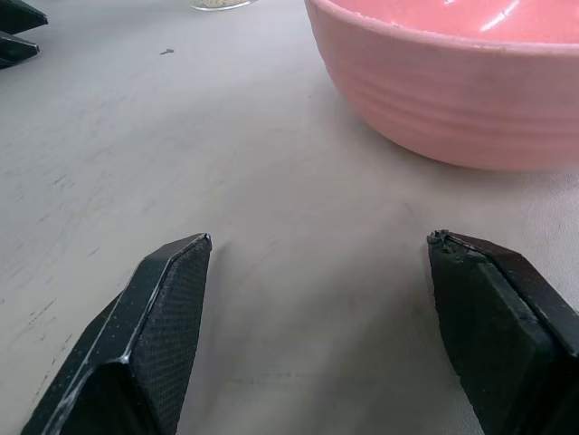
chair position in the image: no chair visible
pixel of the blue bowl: not in this picture
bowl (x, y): column 452, row 82
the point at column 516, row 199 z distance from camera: 11.5 centimetres
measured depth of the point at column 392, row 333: 9.2 centimetres
